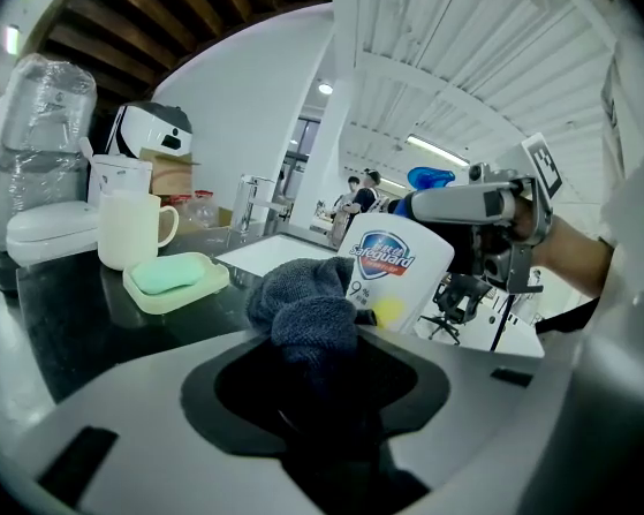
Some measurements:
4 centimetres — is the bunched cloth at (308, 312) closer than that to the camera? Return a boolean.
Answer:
false
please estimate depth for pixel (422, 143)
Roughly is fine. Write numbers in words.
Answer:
two hundred twenty-one centimetres
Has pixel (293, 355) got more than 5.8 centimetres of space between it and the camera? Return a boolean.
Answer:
true
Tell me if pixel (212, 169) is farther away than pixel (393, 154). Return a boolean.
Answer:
false
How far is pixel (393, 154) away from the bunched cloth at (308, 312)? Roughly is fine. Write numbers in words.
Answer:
four hundred sixty-one centimetres
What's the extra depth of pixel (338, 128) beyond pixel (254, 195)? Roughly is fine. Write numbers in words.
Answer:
one hundred twenty-two centimetres
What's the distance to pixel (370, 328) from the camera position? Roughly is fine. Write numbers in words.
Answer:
ten centimetres
